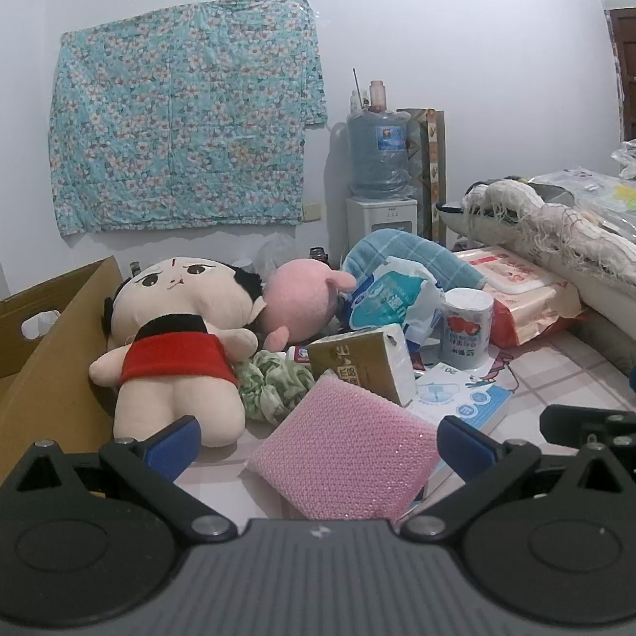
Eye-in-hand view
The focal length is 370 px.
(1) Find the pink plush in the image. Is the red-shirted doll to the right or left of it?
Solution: Left.
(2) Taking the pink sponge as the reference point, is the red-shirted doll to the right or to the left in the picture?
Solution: Left.
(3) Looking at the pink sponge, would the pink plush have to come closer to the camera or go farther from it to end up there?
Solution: Closer.
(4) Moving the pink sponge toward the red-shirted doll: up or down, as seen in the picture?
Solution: Up.
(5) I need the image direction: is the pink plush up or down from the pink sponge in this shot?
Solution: Up.
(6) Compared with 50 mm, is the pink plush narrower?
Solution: No.
